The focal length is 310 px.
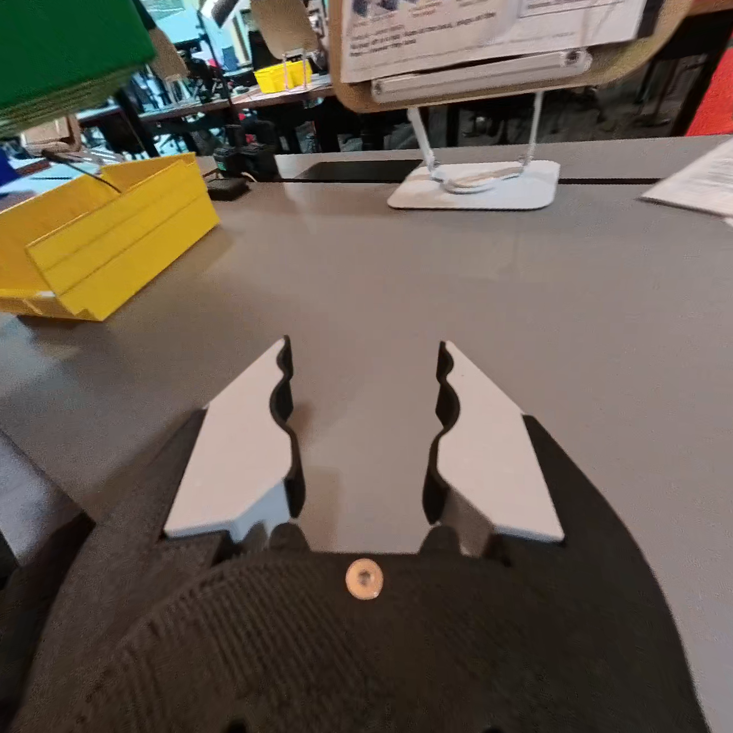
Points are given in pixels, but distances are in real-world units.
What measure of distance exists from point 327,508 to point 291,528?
0.14m

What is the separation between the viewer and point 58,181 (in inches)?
42.63

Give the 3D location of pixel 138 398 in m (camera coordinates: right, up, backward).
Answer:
(-0.211, -0.030, -0.284)

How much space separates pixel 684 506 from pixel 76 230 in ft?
1.86

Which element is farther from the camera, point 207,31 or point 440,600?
point 207,31

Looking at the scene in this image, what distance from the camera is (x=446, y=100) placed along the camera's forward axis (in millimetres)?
341

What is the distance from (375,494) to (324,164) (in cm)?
72.0

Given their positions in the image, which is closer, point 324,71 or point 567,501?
point 567,501

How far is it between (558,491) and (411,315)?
0.790ft

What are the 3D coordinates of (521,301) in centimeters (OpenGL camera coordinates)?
(14.3, 6.0, -28.3)

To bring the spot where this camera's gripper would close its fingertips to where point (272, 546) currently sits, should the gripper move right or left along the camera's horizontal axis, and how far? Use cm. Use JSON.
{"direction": "left", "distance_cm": 1.8}

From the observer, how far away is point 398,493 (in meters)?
0.19

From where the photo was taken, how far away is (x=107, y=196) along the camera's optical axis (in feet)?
1.76

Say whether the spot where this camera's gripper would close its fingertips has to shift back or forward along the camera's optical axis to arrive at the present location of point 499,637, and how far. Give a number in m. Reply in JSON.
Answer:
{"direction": "back", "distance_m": 0.109}

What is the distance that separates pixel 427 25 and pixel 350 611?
1.533 ft

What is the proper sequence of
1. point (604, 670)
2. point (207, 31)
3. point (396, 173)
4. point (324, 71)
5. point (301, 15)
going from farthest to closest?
point (324, 71) > point (207, 31) > point (301, 15) > point (396, 173) > point (604, 670)

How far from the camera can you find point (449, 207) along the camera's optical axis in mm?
426

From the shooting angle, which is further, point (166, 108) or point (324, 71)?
point (166, 108)

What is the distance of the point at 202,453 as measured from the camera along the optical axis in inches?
3.00

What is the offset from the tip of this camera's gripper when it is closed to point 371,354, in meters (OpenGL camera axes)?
(0.005, -0.004, -0.119)

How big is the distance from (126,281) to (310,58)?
246.6 centimetres

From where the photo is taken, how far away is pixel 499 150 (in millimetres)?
549

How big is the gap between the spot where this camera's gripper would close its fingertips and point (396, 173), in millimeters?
535

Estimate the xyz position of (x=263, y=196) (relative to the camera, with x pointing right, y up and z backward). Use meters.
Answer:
(-0.203, 0.337, -0.608)

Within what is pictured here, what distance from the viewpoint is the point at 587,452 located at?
18.6cm

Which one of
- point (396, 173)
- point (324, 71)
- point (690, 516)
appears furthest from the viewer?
point (324, 71)

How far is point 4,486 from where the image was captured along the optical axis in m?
0.61
